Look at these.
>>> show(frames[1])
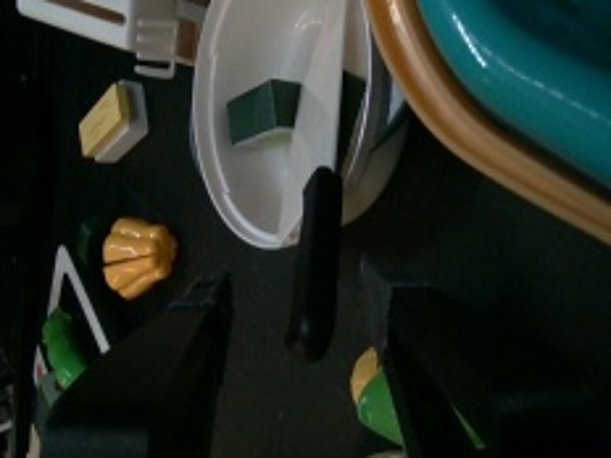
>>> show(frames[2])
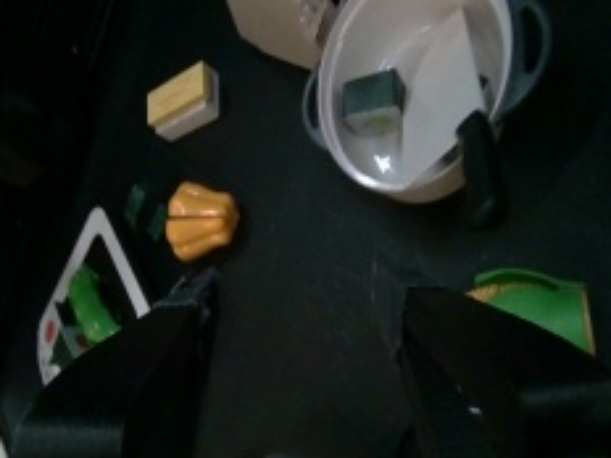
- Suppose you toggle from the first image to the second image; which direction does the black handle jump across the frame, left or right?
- right
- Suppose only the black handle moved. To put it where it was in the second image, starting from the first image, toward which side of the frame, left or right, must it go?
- right
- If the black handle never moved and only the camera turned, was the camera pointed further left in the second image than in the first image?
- yes
